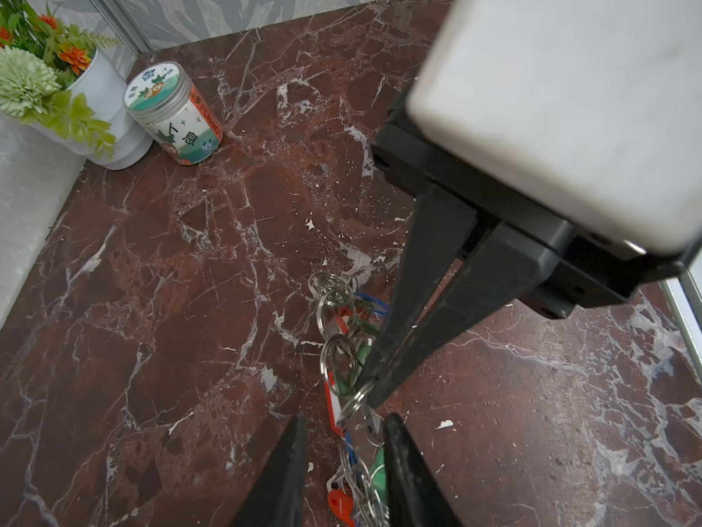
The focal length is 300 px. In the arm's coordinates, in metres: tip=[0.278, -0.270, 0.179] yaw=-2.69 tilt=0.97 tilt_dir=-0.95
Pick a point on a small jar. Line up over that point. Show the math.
Small jar: pixel (164, 101)
Spot straight below the gripper: (393, 430)
Gap right in the picture ≈ -0.231 m
Gap up in the picture ≈ 0.320 m
Picture right, in the arm's axes = (cos(yaw), sin(yaw)) = (cos(-2.69), sin(-2.69)) = (-0.900, -0.436)
Picture up, in the arm's axes = (-sin(yaw), cos(yaw)) = (0.436, -0.900)
Move = gap right × picture right + gap up × picture up = -0.231 × (-0.900, -0.436) + 0.320 × (0.436, -0.900) = (0.347, -0.187) m
New position = tip + move = (0.278, -0.270) + (0.347, -0.187) = (0.625, -0.457) m
Distance to move = √(0.347² + (-0.187)²) = 0.394 m
Already lined up (within 0.02 m)? 0.394 ≥ 0.02, so no
